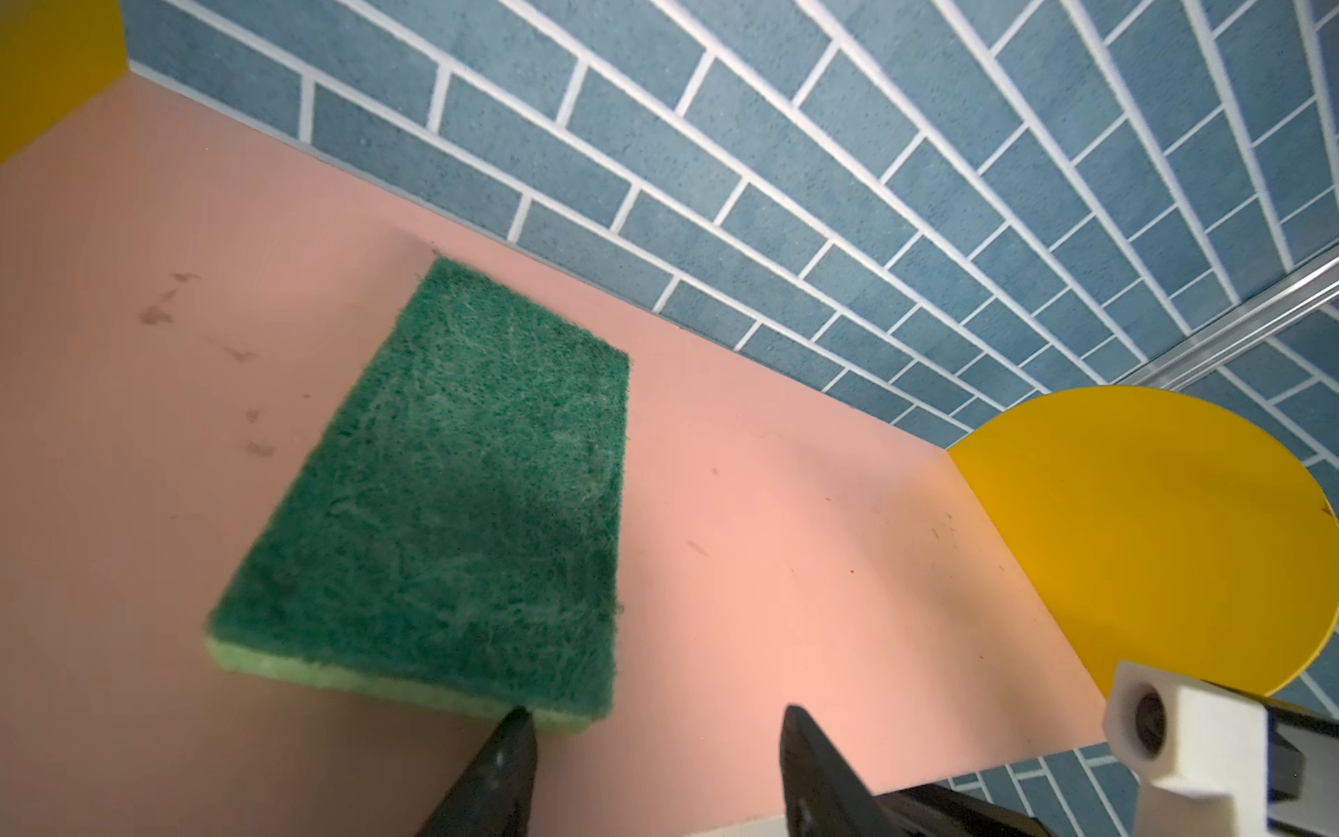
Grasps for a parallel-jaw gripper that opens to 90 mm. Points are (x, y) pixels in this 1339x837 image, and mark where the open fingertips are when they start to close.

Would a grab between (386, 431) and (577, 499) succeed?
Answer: No

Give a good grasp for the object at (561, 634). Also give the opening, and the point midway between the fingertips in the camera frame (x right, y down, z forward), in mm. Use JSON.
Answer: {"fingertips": [[304, 399], [631, 521]], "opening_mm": 90, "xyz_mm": [-44, 3, 129]}

